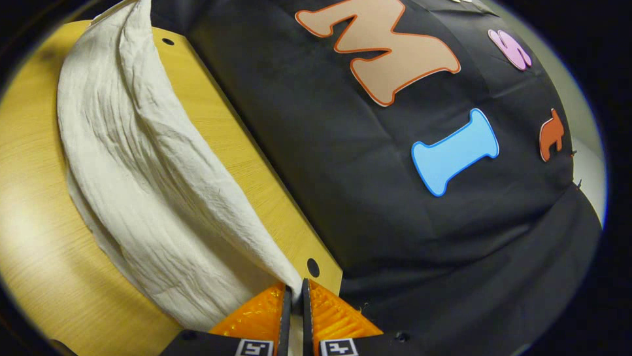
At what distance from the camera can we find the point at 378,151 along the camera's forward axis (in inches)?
19.89

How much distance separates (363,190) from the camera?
537 millimetres

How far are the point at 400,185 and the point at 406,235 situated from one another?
17.8 centimetres

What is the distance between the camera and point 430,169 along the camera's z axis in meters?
0.494

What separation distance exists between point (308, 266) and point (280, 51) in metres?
0.665

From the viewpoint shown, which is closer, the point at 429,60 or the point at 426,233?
the point at 429,60

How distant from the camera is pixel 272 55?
50.9 centimetres

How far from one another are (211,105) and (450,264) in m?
0.997

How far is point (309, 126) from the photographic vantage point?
1.740 feet

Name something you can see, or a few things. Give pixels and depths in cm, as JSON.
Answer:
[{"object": "black booth wall", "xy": [385, 169], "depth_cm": 51.1}]

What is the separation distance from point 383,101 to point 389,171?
20.0cm

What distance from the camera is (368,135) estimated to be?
50.5 centimetres

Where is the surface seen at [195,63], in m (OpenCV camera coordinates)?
(-0.406, -0.474, 0.551)

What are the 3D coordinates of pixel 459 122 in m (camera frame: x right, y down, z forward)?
(0.381, -0.173, 0.441)

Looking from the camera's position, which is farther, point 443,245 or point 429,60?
point 443,245

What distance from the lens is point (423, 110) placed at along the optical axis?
0.456 metres

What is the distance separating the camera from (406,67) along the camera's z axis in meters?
0.425

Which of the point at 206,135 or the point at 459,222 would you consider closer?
the point at 206,135
